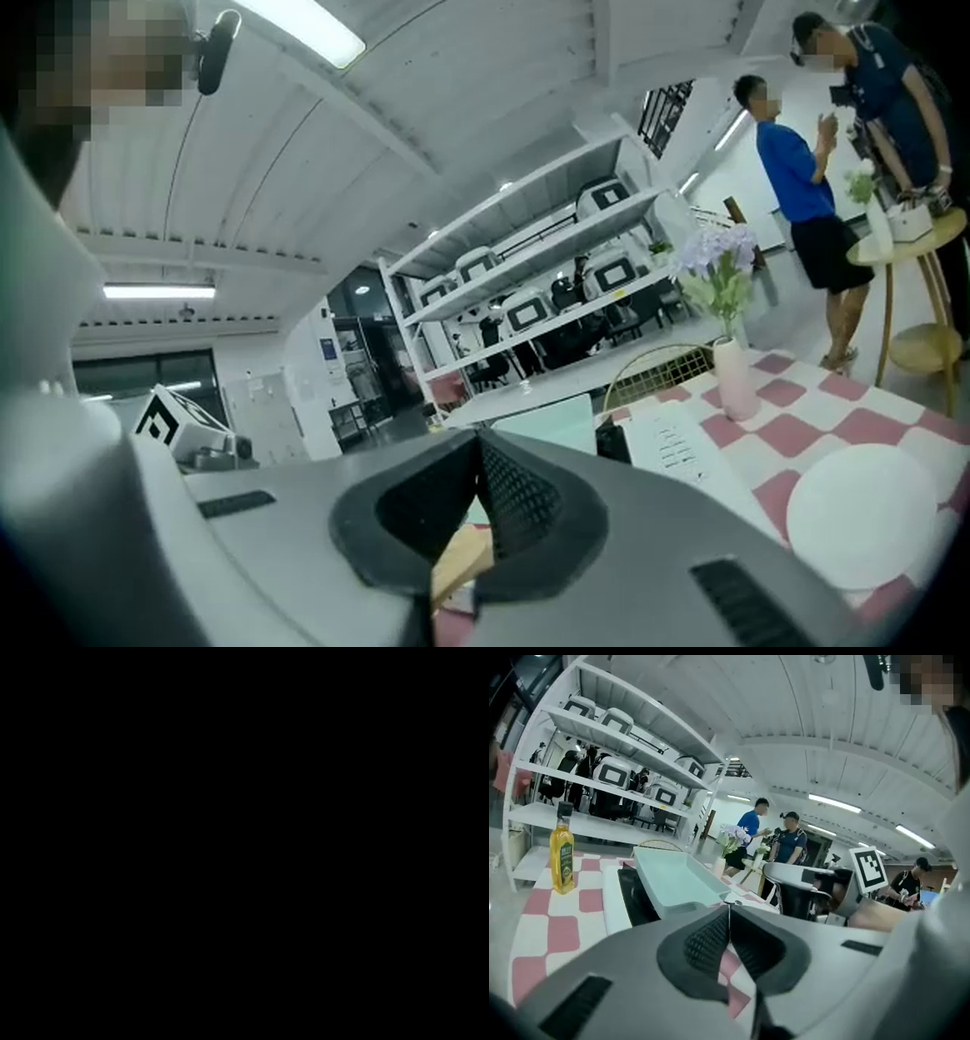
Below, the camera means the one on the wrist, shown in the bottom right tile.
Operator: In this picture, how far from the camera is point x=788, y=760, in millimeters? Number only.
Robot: 2193
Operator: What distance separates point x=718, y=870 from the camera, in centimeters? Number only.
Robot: 56.7
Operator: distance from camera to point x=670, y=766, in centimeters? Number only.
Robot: 102.3
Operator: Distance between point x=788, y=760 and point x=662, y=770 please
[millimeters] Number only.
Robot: 2436
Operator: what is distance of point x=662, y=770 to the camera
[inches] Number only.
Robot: 48.3
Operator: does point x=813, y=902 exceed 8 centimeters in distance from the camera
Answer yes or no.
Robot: yes
